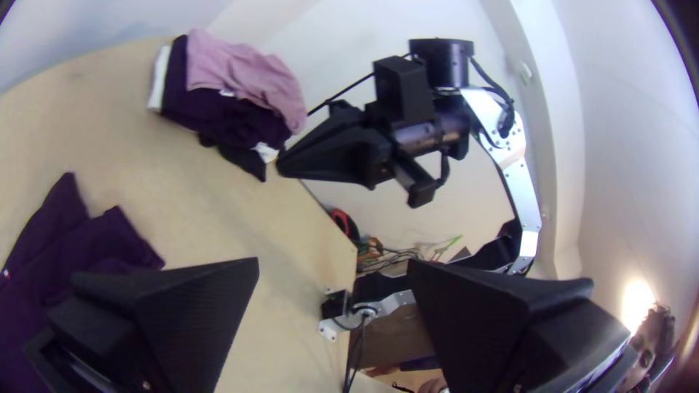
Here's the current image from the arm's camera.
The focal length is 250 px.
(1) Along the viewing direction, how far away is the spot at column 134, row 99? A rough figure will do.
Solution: The range from the camera to the spot at column 134, row 99 is 0.28 metres.
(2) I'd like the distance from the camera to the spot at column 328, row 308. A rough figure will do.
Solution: The camera sees the spot at column 328, row 308 at a depth of 0.46 metres.
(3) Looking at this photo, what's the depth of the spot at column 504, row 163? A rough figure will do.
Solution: The scene depth at the spot at column 504, row 163 is 0.26 metres.
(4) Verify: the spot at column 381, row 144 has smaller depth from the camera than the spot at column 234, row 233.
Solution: yep
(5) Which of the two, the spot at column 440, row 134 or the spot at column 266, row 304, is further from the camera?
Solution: Of the spot at column 440, row 134 and the spot at column 266, row 304, the one farther from the camera is the spot at column 266, row 304.
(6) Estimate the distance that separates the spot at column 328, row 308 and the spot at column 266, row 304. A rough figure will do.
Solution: In the real scene, the spot at column 328, row 308 and the spot at column 266, row 304 are separated by 0.14 metres, point to point.
